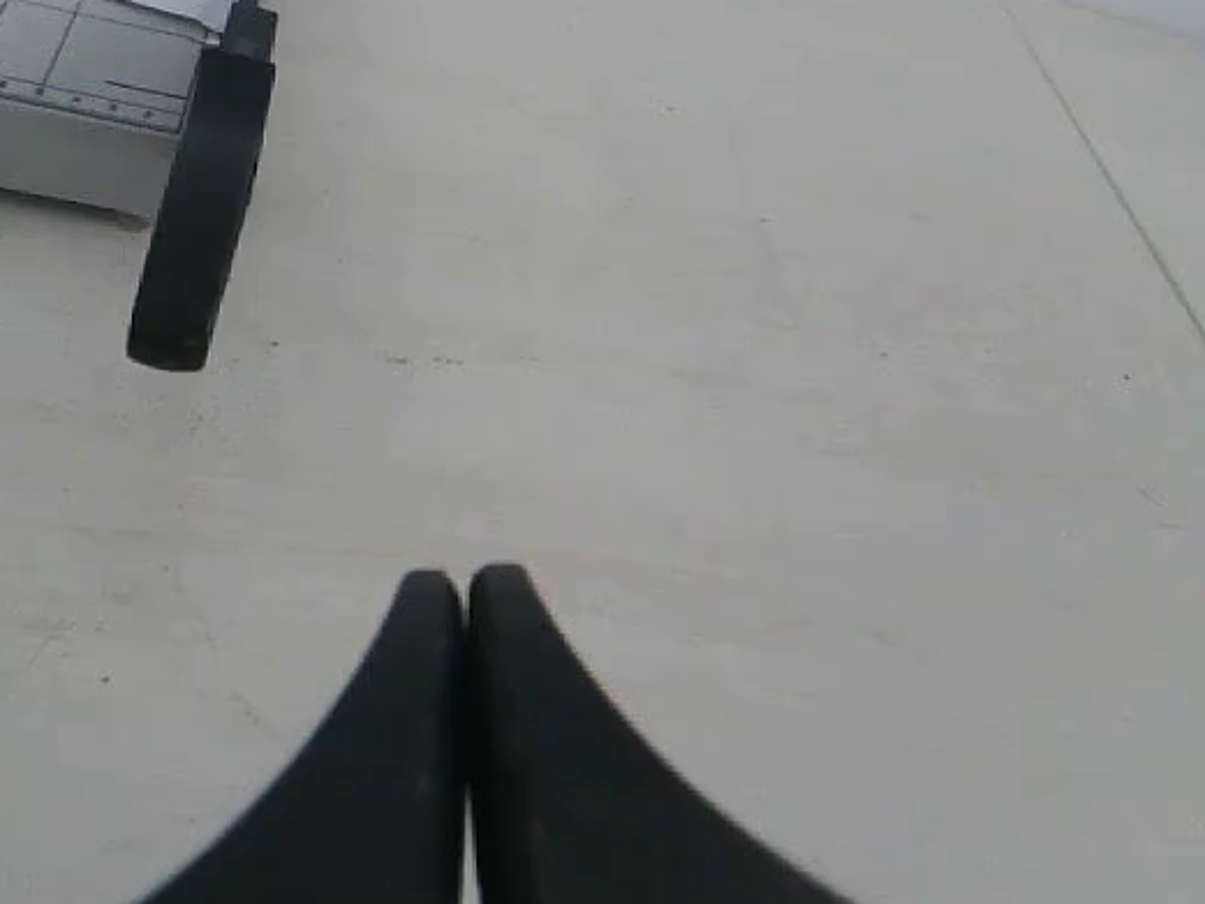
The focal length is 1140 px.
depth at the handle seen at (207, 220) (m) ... 0.267
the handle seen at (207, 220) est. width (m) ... 0.019
